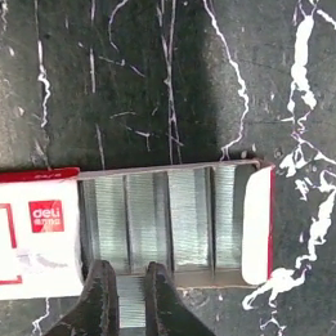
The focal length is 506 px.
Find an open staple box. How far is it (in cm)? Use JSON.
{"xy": [66, 232], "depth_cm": 15.3}
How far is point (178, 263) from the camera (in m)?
0.160
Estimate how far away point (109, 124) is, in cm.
15.4
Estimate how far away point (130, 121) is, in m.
0.153
